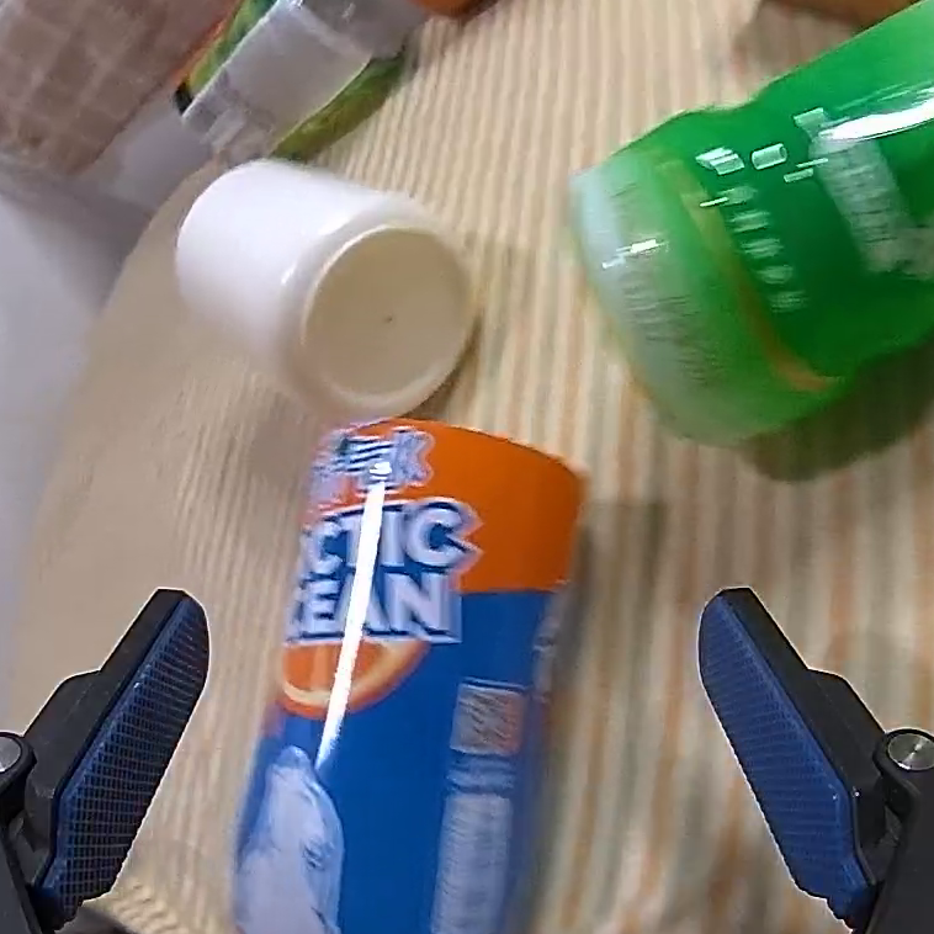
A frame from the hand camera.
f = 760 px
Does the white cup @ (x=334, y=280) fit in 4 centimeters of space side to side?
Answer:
no
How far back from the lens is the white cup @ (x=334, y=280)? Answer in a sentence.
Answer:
I'd estimate 19.5 centimeters.
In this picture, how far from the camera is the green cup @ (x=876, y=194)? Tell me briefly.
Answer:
10.4 centimeters or so.
